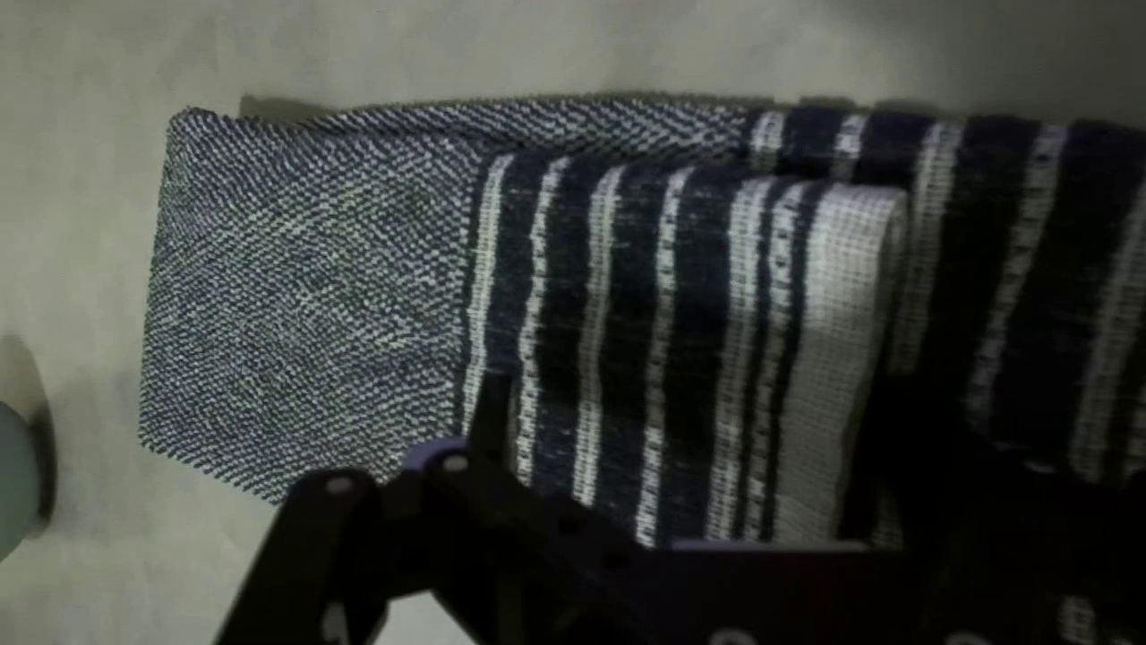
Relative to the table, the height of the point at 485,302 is 3 centimetres.
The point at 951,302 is 2 centimetres above the table.
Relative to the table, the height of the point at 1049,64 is 0 centimetres.
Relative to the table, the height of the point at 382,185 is 4 centimetres.
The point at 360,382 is 4 centimetres above the table.
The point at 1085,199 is 2 centimetres above the table.
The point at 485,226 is 3 centimetres above the table.
